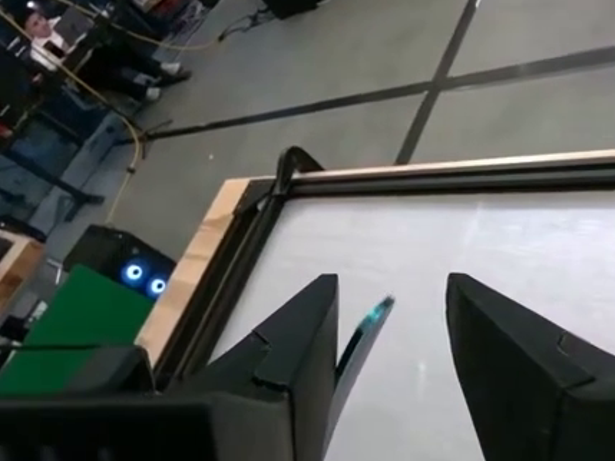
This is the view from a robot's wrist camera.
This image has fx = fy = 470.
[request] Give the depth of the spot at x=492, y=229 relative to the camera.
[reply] About 39.8 centimetres.
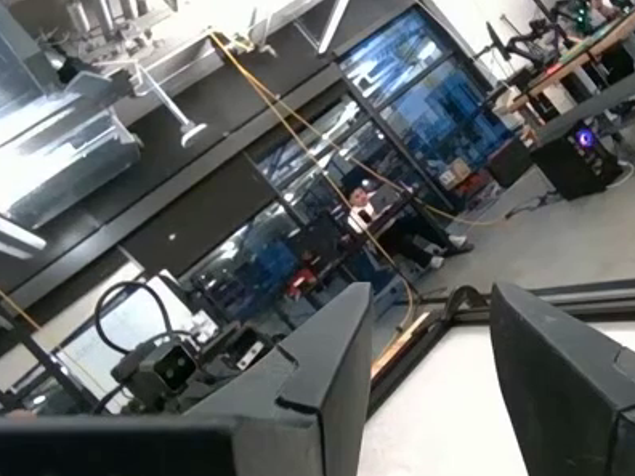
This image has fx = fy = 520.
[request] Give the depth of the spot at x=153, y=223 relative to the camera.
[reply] About 453.3 centimetres.
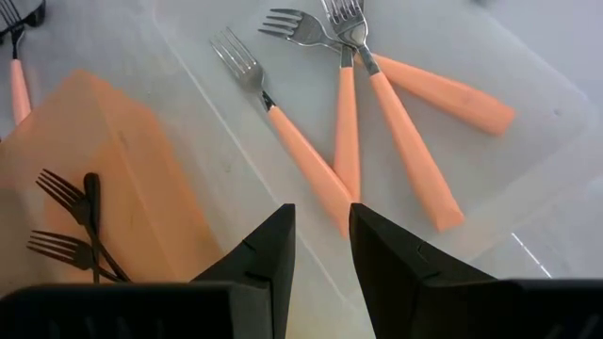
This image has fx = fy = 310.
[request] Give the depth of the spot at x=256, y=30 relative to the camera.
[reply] About 26.6 centimetres.
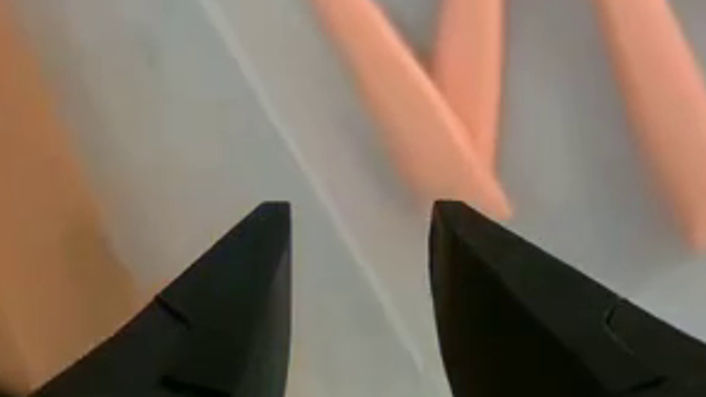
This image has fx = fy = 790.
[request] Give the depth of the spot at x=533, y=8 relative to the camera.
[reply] About 21.5 centimetres.
